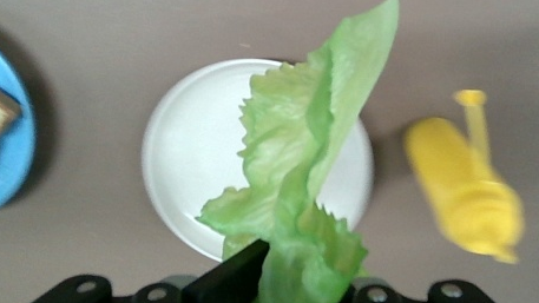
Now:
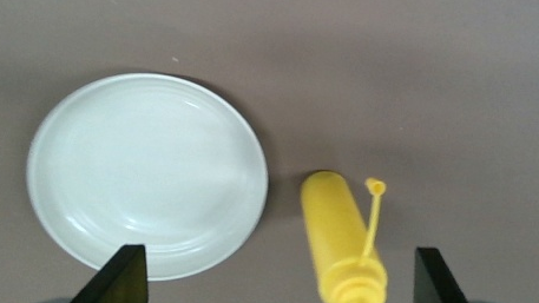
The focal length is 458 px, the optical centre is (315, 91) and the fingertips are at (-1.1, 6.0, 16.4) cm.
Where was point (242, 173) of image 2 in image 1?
[341, 144]
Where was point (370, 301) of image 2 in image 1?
[500, 224]
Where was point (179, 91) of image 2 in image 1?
[260, 72]
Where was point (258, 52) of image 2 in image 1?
[325, 15]
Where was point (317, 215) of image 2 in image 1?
[423, 159]
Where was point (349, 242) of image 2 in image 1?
[461, 173]
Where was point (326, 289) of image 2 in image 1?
[447, 226]
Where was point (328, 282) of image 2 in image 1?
[446, 218]
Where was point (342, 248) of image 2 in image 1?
[453, 180]
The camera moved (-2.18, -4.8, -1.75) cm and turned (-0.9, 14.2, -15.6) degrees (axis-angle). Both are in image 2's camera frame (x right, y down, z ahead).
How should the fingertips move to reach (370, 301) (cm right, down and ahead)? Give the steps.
Match in image 1: (500, 224)
Lens distortion: small
Corrected for the turn = (500, 224) rotated by (0.9, -14.2, 15.6) degrees = (340, 237)
Parallax in y = 237 - 301 = -64 px
Pixels from centre = 237 - 91 = 146 px
Depth = (focal length · move down - pixels from centre · move ahead) / parallax = (458 · (-4.8) - 146 · (-1.75)) / (-64) = (-2198.4 - (-255.5)) / (-64) = -1942.9 / (-64) = 30.4 cm
Right of the camera = (x - centre x) · depth / focal length = (370 - 315) · 30.4 / 458 = 3.7 cm
Down from the camera = (y - centre y) · depth / focal length = (301 - 91) · 30.4 / 458 = 13.9 cm
From the fingertips = (right, down, depth) - fingertips = (3.7, 13.9, 30.4) - (-1.1, 6.0, 16.4) = (4.8, 7.9, 14.0) cm
Between the fingers? no
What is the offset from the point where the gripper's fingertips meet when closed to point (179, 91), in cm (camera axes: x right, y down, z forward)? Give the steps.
Match in image 1: (260, 72)
Lens distortion: small
Corrected for the turn = (260, 72) rotated by (0.9, -14.2, 15.6) degrees = (149, 32)
Parallax in y = 32 - 91 = -59 px
Pixels from centre = 32 - 91 = -59 px
Depth = (focal length · move down - pixels from centre · move ahead) / parallax = (458 · (-4.8) - (-59) · (-1.75)) / (-59) = (-2198.4 - 103.25) / (-59) = -2301.65 / (-59) = 39.0 cm
Right of the camera = (x - centre x) · depth / focal length = (179 - 315) · 39.0 / 458 = -11.6 cm
Down from the camera = (y - centre y) · depth / focal length = (91 - 91) · 39.0 / 458 = 0.0 cm
From the fingertips = (right, down, depth) - fingertips = (-11.6, 0.0, 39.0) - (-1.1, 6.0, 16.4) = (-10.5, -6.0, 22.6) cm
Between the fingers? no
